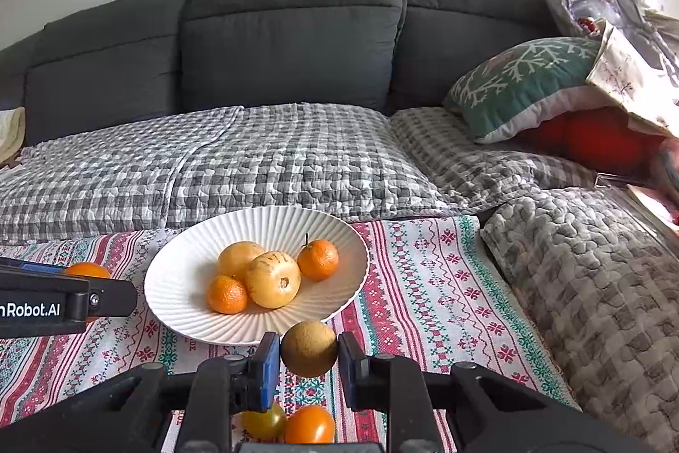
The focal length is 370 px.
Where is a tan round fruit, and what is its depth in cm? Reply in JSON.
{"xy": [273, 274], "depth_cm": 32.2}
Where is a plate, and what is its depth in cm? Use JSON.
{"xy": [181, 270], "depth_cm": 37.0}
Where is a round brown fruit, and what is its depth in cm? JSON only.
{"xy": [237, 256], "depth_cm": 34.7}
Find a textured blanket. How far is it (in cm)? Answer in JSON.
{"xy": [434, 302], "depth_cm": 33.6}
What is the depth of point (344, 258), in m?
0.36
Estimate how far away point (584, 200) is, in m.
0.35
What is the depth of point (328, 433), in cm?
21.8
